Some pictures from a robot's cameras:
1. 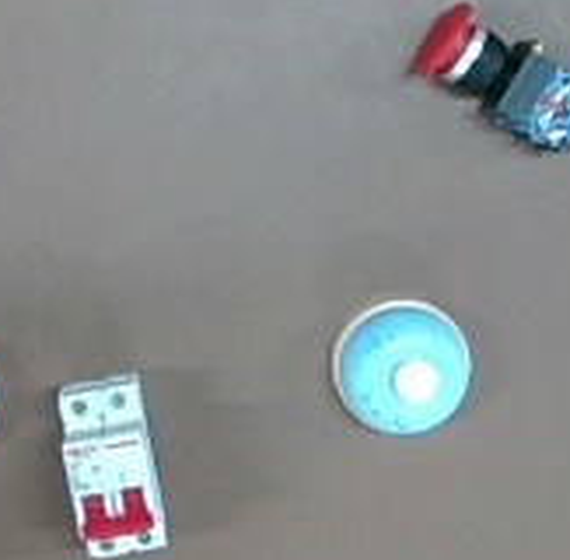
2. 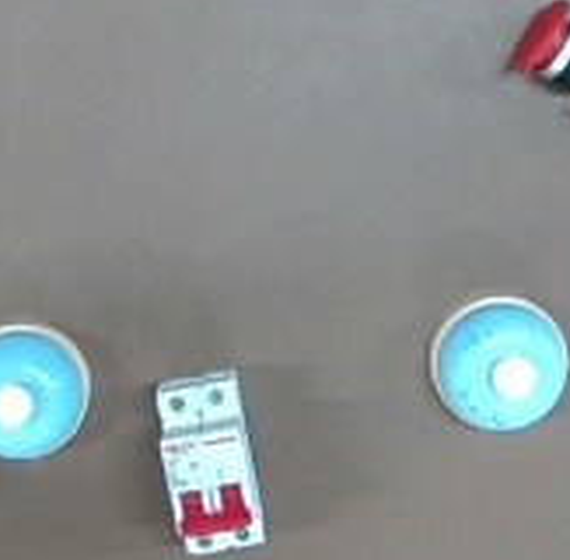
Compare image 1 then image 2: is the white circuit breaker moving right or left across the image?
right
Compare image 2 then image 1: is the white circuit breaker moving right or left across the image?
left
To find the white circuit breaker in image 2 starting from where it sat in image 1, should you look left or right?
right
